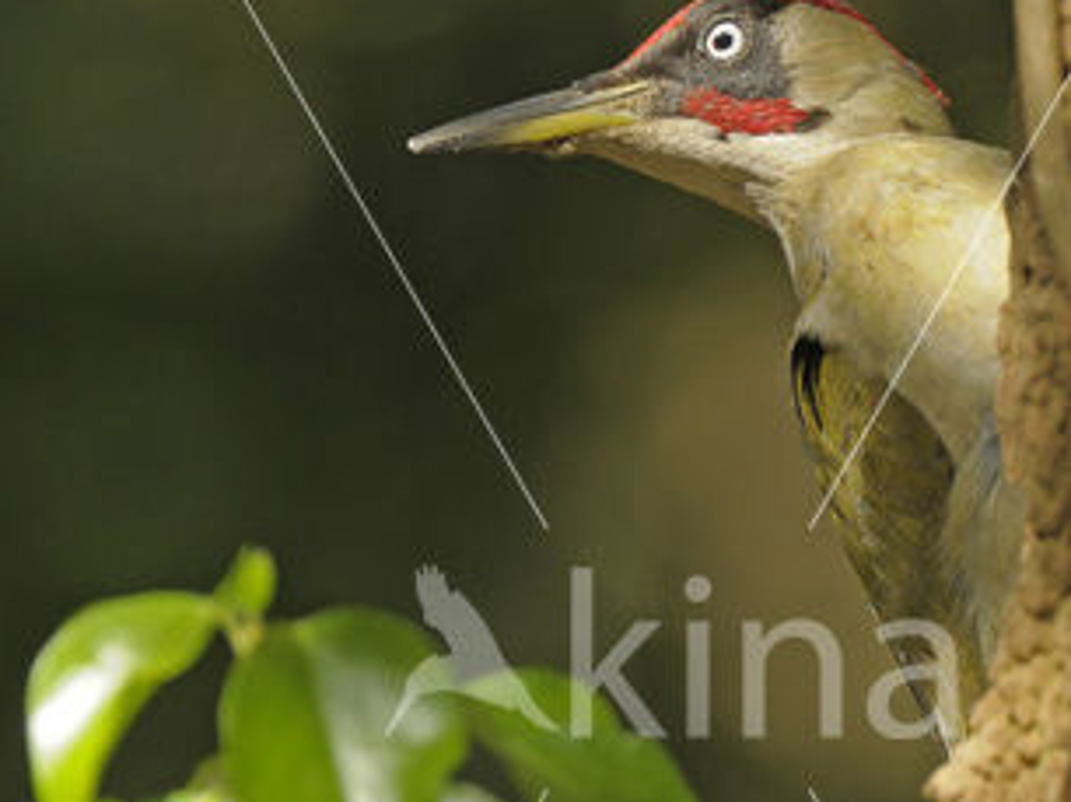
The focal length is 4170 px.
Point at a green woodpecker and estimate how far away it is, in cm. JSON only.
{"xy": [852, 271], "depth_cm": 75.4}
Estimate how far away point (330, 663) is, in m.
0.458
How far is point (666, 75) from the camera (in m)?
0.854
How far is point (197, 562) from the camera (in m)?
1.076
